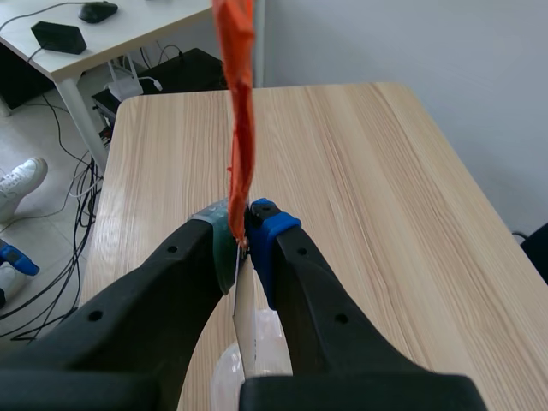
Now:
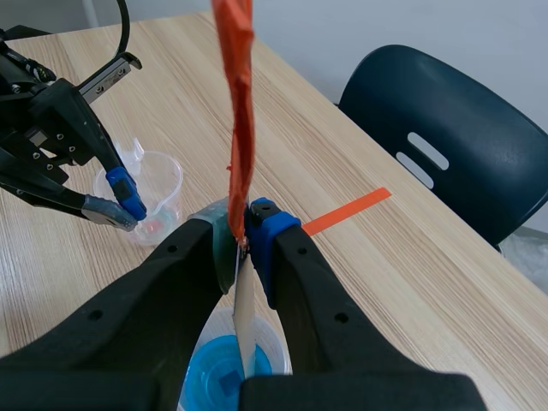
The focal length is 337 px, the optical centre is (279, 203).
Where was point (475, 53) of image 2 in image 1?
out of view
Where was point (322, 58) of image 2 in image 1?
[505, 146]
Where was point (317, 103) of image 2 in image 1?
[507, 254]
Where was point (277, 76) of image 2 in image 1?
[457, 197]
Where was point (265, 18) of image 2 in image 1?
[446, 86]
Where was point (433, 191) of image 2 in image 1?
out of view
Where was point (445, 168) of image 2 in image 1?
out of view
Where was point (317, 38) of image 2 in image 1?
[507, 123]
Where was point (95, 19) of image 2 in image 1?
[262, 48]
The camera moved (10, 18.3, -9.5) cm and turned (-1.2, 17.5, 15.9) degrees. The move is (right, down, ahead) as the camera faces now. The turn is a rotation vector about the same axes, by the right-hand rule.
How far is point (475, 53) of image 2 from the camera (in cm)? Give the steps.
In image 1: out of view, so can't triangulate
Depth ≈ 86.7 cm
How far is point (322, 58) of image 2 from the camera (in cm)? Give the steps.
In image 1: (505, 146)
Lens distortion: small
Corrected for the turn = (505, 146) rotated by (1.2, -17.5, -15.9) degrees = (359, 107)
Parallax in y = 107 − 58 = 49 px
Pixels from centre = 107 − 203 = -96 px
Depth = (focal length × move down − pixels from centre × move ahead) / parallax = (337 × 18.3 − (-96) × (-9.5)) / 49 = (6167.1 − 912) / 49 = 5255.1 / 49 = 107.2 cm
